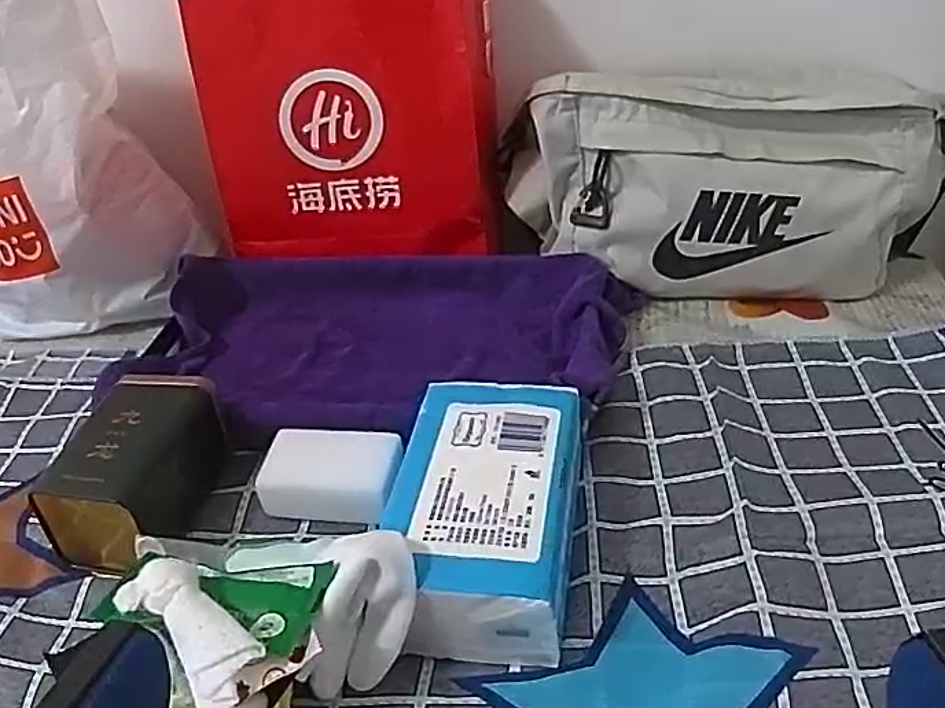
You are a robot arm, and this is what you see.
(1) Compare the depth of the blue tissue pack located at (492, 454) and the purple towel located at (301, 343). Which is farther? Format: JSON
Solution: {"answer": "purple towel"}
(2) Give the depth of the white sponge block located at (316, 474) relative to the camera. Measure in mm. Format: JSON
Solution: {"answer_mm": 480}
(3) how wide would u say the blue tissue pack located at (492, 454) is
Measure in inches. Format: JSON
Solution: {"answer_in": 4}
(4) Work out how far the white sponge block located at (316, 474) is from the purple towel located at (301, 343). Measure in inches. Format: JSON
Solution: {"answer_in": 8}
